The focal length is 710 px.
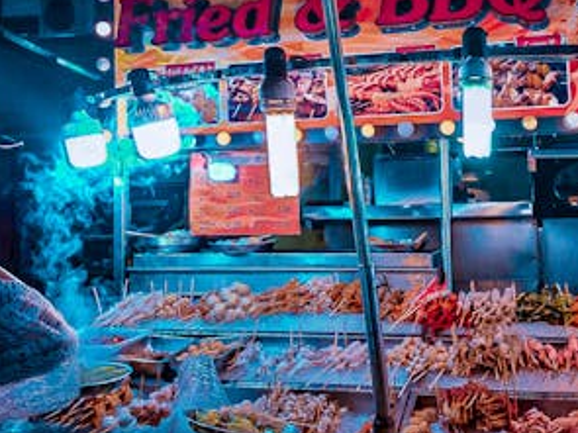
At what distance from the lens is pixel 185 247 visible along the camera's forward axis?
330 inches

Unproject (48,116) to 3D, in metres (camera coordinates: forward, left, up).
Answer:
(12.64, 4.25, 1.78)

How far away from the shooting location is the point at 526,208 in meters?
8.93

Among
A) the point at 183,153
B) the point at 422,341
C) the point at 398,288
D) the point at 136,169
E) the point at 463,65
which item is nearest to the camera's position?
the point at 463,65

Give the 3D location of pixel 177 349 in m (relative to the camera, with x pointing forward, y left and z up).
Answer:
(6.45, 0.98, -1.16)

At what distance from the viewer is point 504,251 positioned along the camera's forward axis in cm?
905

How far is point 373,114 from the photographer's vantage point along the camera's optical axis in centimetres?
747

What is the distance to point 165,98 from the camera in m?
8.24

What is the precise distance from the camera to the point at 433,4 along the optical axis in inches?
288

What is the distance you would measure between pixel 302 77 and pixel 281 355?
3172 mm

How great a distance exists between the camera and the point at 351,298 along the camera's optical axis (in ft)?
22.0

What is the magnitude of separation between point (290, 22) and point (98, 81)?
20.6 ft

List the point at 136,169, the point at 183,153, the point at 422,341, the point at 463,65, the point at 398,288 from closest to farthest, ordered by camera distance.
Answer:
the point at 463,65 → the point at 422,341 → the point at 398,288 → the point at 183,153 → the point at 136,169

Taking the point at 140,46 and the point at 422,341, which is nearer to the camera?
the point at 422,341

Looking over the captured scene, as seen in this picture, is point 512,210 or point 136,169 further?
point 136,169

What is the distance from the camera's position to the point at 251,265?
776cm

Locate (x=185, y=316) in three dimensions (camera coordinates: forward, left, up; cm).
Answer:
(702, 99, -95)

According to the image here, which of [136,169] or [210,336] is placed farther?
[136,169]

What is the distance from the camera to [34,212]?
12971mm

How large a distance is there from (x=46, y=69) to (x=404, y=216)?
7.19 m

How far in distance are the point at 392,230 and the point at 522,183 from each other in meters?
4.85

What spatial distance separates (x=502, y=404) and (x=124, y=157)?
501 cm

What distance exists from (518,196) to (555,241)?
3.93 meters
